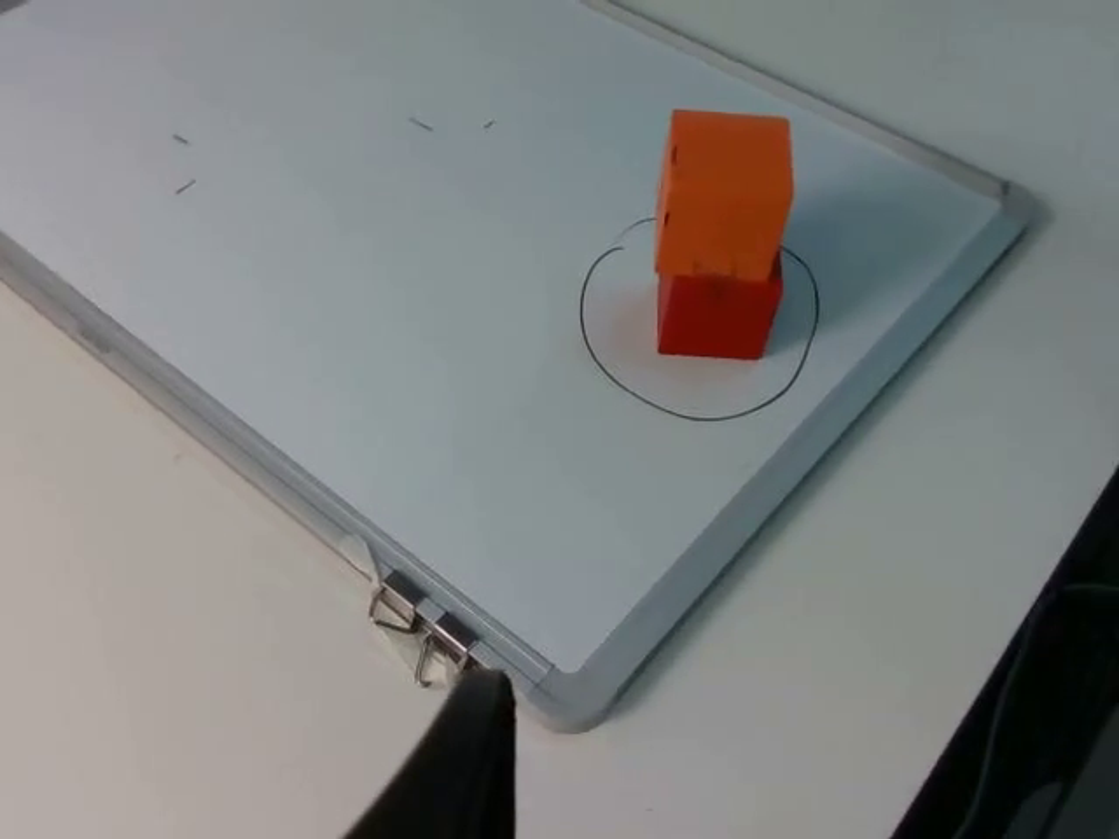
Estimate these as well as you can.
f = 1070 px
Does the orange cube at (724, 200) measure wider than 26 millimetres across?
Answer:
Yes
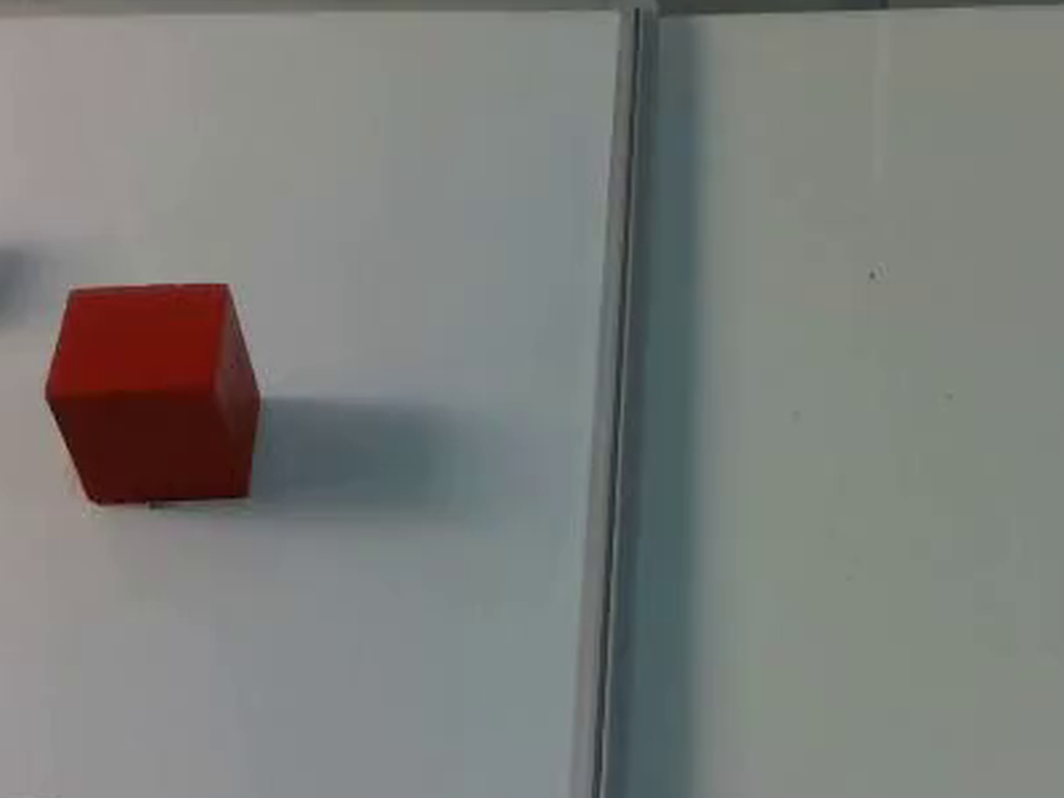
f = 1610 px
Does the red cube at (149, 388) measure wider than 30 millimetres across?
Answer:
Yes
